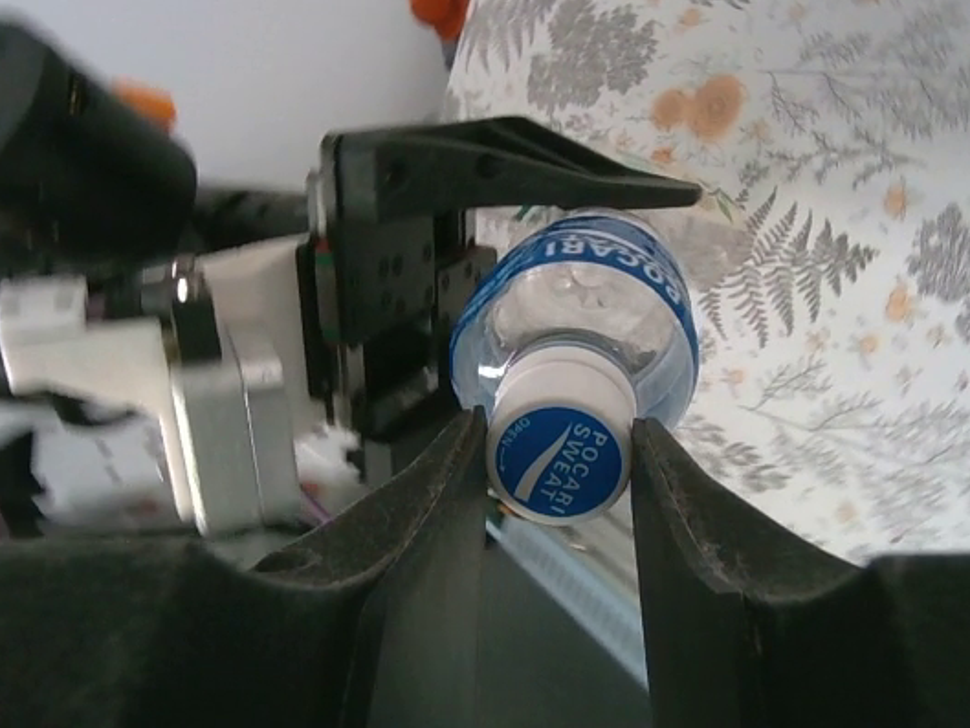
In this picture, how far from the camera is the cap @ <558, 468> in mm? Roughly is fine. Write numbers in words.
one hundred ten millimetres

